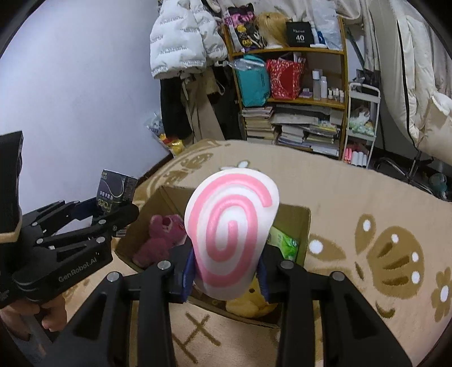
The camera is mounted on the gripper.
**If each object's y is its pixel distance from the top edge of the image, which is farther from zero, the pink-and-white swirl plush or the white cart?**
the pink-and-white swirl plush

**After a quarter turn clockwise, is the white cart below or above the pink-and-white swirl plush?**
below

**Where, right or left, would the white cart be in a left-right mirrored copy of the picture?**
left

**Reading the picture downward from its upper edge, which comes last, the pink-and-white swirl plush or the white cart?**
the pink-and-white swirl plush

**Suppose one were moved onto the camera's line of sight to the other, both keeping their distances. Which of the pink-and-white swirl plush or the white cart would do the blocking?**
the pink-and-white swirl plush

